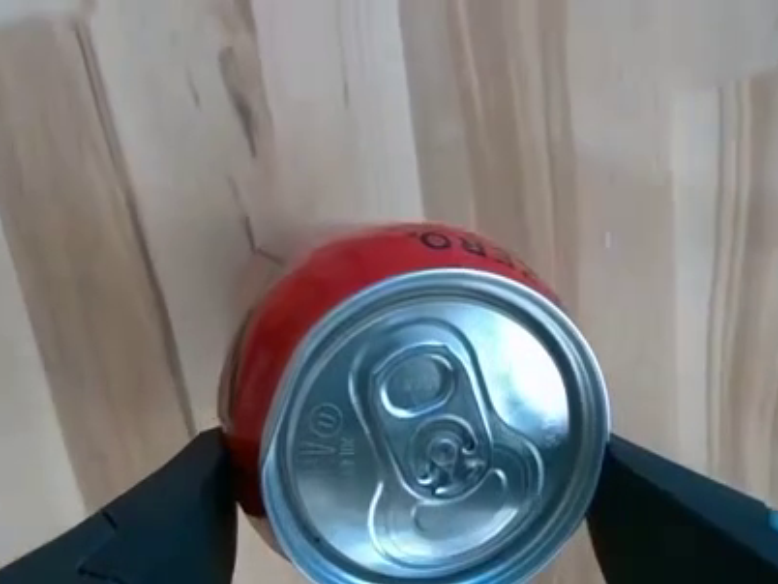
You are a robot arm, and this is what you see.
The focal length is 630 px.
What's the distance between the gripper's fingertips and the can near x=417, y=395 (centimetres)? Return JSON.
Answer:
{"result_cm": 2.5}
